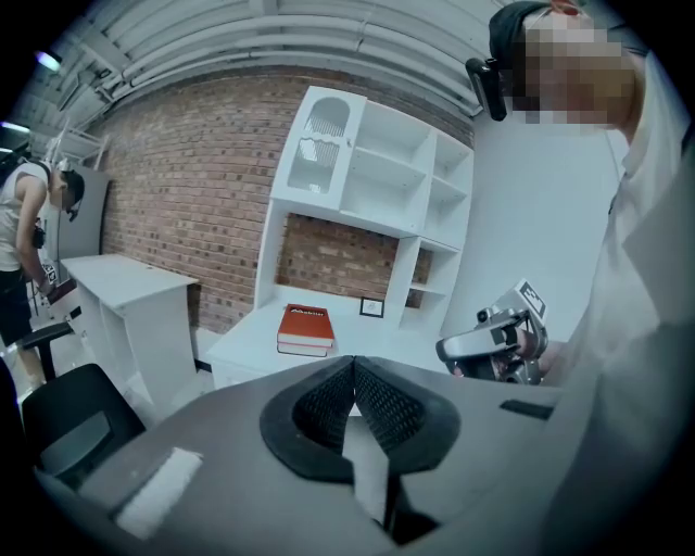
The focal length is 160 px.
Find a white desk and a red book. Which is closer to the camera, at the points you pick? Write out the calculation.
White desk: pixel (255, 351), depth ≈ 42.8 cm
Red book: pixel (305, 325), depth ≈ 51.6 cm
Compare the depths: 42.8 < 51.6
Answer: white desk
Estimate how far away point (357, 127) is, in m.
0.602
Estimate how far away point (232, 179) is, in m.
0.832
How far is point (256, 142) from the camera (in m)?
0.810
